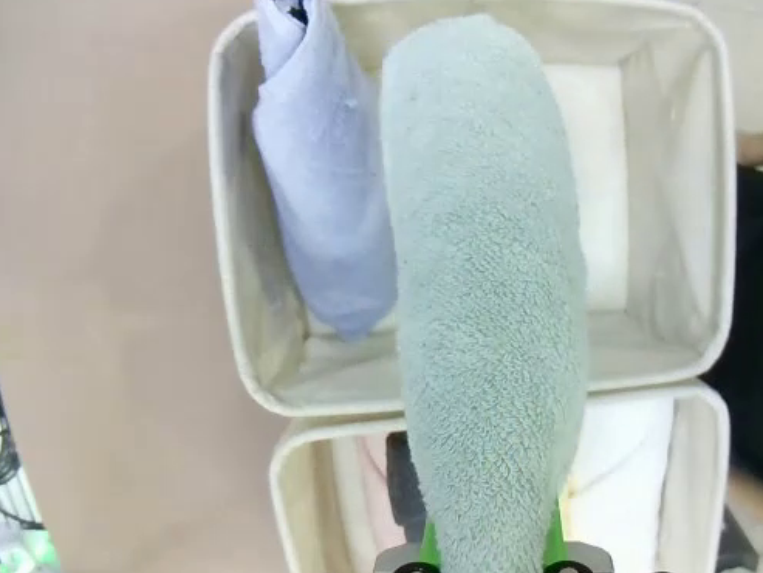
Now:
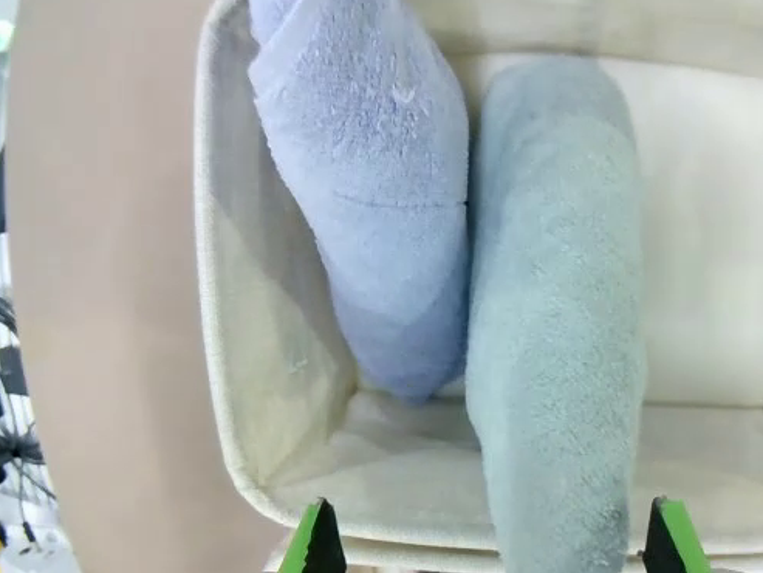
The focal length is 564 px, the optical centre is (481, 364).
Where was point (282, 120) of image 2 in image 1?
[282, 118]
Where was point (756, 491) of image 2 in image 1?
[623, 354]
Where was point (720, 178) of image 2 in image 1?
[569, 142]
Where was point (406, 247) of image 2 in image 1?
[354, 204]
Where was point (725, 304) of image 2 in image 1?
[583, 234]
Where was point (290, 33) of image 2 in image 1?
[299, 62]
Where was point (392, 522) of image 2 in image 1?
[365, 399]
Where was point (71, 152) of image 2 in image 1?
[38, 171]
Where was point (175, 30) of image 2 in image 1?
[130, 60]
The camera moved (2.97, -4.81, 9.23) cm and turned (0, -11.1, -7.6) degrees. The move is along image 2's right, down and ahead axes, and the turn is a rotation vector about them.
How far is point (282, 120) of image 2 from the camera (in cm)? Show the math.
Match in image 1: (282, 118)
Lens distortion: too large to triangulate
Estimated depth ≈ 14.5 cm
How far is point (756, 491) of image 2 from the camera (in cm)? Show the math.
Match in image 1: (623, 354)
Lens distortion: too large to triangulate
Estimated depth ≈ 23.3 cm
